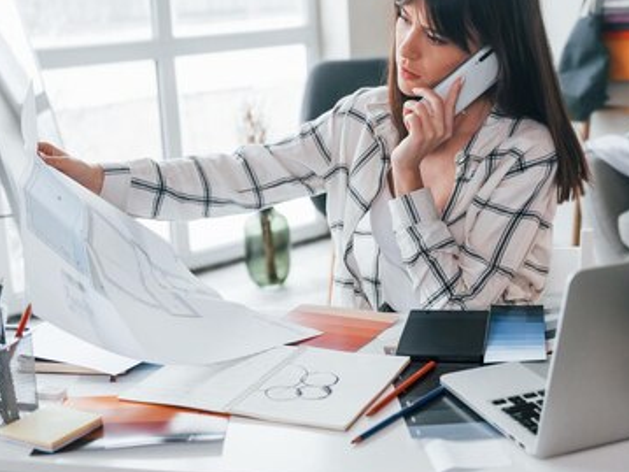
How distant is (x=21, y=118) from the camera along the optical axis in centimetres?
117

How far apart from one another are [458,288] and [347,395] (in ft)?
1.26

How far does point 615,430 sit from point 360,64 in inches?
70.0

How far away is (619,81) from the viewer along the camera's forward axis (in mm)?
3779

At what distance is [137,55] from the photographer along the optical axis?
3654 mm

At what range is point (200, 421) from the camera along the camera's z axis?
1058mm

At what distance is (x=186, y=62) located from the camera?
384 cm

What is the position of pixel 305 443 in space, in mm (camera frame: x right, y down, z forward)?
(-8, 199, 996)

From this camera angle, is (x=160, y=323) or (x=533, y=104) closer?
(x=160, y=323)

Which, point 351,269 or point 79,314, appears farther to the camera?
point 351,269

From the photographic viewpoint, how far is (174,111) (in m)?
3.80

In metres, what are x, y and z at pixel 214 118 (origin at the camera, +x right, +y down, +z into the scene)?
(-0.39, -0.45, 3.96)

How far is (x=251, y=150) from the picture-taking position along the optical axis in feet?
5.27

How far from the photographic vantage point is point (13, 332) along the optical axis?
44.9 inches

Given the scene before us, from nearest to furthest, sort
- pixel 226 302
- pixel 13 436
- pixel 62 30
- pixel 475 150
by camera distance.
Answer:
pixel 13 436
pixel 226 302
pixel 475 150
pixel 62 30

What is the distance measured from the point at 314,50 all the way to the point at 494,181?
2.85 metres

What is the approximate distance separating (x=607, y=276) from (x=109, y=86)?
9.88 feet

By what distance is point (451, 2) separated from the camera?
1.45 metres

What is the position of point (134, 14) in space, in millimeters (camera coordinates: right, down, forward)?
(-642, -788, 3652)

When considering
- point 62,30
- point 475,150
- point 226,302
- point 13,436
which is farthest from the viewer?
point 62,30

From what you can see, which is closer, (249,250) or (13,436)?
(13,436)

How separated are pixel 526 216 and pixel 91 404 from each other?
2.19 ft

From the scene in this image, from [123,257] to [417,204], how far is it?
1.59 ft
